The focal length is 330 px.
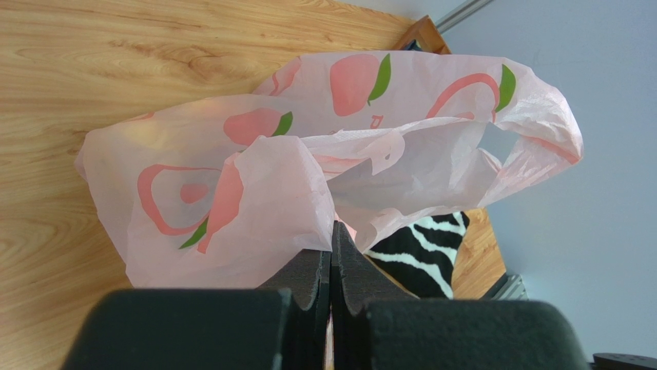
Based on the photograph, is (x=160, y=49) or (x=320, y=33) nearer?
(x=160, y=49)

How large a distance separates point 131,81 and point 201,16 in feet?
0.49

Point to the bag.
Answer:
[231, 192]

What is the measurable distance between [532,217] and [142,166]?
2.885 ft

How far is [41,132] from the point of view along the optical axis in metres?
0.32

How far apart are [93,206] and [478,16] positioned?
93.0 centimetres

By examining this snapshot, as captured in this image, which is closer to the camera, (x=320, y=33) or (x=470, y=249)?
(x=320, y=33)

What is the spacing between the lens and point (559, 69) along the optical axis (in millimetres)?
758

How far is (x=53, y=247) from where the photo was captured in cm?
30.8

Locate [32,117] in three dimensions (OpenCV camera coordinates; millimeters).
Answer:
(-292, -68, 320)

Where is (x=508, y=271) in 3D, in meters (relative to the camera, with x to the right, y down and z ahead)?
(0.484, 0.228, 0.912)

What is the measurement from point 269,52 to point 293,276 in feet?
1.67

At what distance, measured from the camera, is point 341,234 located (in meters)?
0.13

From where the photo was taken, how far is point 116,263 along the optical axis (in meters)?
0.34

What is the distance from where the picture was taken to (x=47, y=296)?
0.30m

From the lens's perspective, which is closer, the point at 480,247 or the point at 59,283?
the point at 59,283

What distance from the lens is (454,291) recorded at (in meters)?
0.70

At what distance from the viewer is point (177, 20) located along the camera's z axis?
43.9 centimetres
